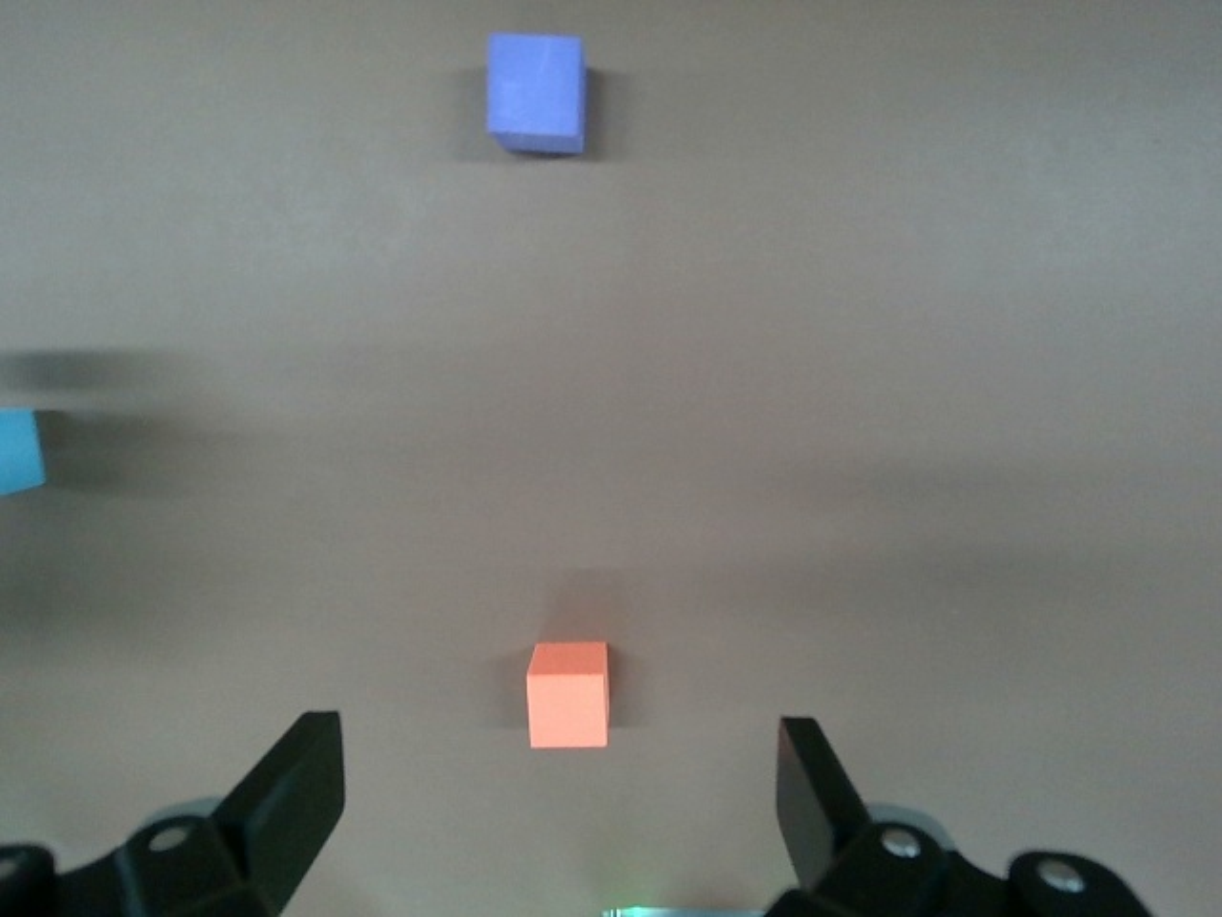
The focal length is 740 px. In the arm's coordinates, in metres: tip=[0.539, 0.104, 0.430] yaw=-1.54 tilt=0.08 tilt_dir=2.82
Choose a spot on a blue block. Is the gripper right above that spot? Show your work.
Blue block: pixel (537, 71)
Going straight down, the gripper lands at: (611, 433)
Gap right in the picture ≈ -0.043 m
Gap up in the picture ≈ 0.246 m
Picture right, in the arm's axes = (cos(yaw), sin(yaw)) = (cos(-1.54), sin(-1.54)) = (0.031, -1.000)
Picture up, in the arm's axes = (-sin(yaw), cos(yaw)) = (1.000, 0.031)
Move = gap right * picture right + gap up * picture up = -0.043 * (0.031, -1.000) + 0.246 * (1.000, 0.031) = (0.245, 0.051) m
Goal = tip + move = (0.539, 0.104) + (0.245, 0.051) = (0.784, 0.155) m
Length of the move = sqrt(0.245^2 + 0.051^2) = 0.250 m
Lined up (within 0.02 m)? 0.250 >= 0.02, so no
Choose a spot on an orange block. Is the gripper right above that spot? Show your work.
Orange block: pixel (566, 677)
Going straight down, the gripper lands at: (611, 433)
Gap right in the picture ≈ -0.037 m
Gap up in the picture ≈ -0.185 m
Picture right, in the arm's axes = (cos(yaw), sin(yaw)) = (cos(-1.54), sin(-1.54)) = (0.031, -1.000)
Picture up, in the arm's axes = (-sin(yaw), cos(yaw)) = (1.000, 0.031)
Move = gap right * picture right + gap up * picture up = -0.037 * (0.031, -1.000) + (-0.185) * (1.000, 0.031) = (-0.186, 0.031) m
Goal = tip + move = (0.539, 0.104) + (-0.186, 0.031) = (0.353, 0.135) m
Length of the move = sqrt((-0.186)^2 + 0.031^2) = 0.189 m
Lined up (within 0.02 m)? 0.189 >= 0.02, so no
